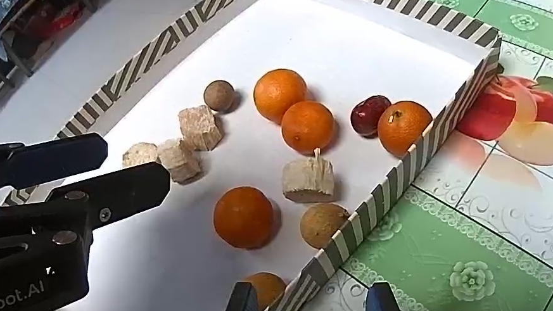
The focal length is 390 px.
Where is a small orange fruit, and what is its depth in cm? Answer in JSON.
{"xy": [402, 125], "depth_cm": 19.4}
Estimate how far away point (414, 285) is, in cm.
18.1
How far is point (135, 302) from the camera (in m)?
0.215
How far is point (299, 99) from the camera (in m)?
0.233
